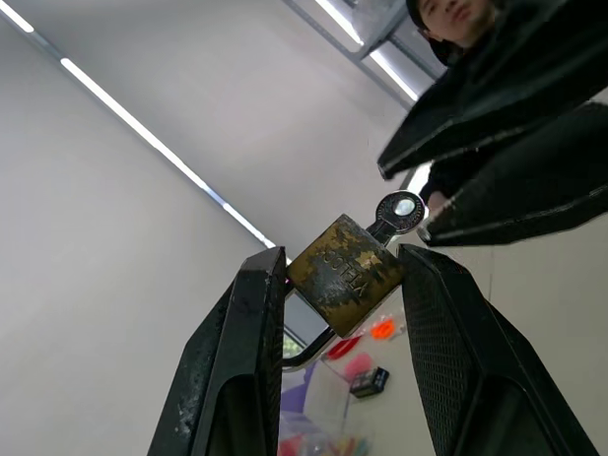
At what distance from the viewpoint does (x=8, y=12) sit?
3.103 ft

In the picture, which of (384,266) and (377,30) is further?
(377,30)

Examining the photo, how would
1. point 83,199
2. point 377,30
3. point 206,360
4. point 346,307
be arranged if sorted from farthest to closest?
point 377,30 → point 83,199 → point 346,307 → point 206,360

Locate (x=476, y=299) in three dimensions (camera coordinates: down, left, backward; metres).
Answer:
(0.014, -0.033, -0.073)

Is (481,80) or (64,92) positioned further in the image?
(64,92)

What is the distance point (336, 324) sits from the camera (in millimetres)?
98

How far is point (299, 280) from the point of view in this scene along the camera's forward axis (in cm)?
10.2

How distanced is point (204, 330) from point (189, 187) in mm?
934

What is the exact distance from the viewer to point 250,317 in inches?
2.73

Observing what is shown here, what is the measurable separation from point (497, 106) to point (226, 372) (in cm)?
7.1

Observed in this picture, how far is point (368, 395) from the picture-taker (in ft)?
1.425

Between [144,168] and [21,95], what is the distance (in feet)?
1.028

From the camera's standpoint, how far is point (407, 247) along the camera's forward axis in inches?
4.10

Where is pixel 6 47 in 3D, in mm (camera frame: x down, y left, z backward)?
(-428, 705, -908)

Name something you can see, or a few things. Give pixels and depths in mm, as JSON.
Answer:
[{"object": "key", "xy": [397, 211], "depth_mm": 111}, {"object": "shackle", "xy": [307, 350], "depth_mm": 111}, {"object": "brass padlock", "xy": [346, 270], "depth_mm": 100}]

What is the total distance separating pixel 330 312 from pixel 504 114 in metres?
0.059

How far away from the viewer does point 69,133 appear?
0.884 meters

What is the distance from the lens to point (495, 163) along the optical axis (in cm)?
9.3
